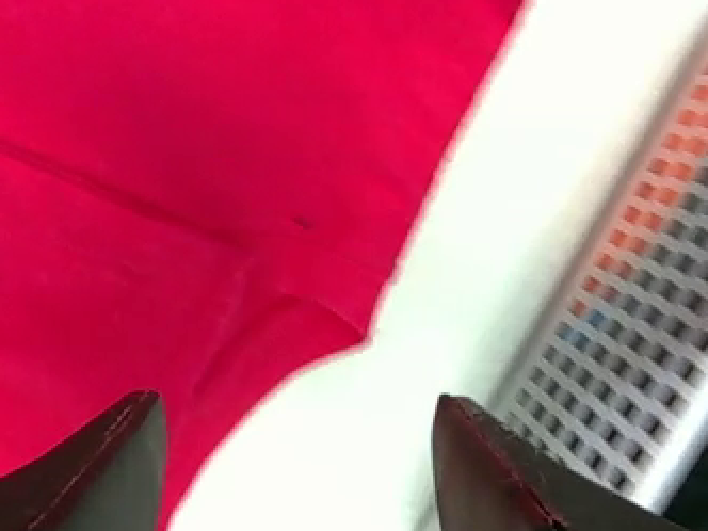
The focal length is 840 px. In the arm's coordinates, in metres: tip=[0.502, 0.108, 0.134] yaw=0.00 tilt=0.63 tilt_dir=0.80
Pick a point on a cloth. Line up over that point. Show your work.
Cloth: at (43, 101)
Spot straight below the gripper: (110, 209)
Error right in the picture ~ -0.015 m
Error up in the picture ~ 0.034 m
Picture right, in the arm's axes = (cos(yaw), sin(yaw)) = (cos(0.00), sin(0.00)) = (1.000, 0.000)
Picture up, in the arm's axes = (-sin(yaw), cos(yaw)) = (0.000, 1.000)
Move = error right * picture right + error up * picture up = -0.015 * (1.000, 0.000) + 0.034 * (0.000, 1.000) = (-0.015, 0.034) m
New position = tip + move = (0.502, 0.108) + (-0.015, 0.034) = (0.487, 0.142) m
Distance to move = sqrt((-0.015)**2 + 0.034**2) = 0.037 m
Lined up to begin with (within 0.02 m)? 0.037 >= 0.02, so no
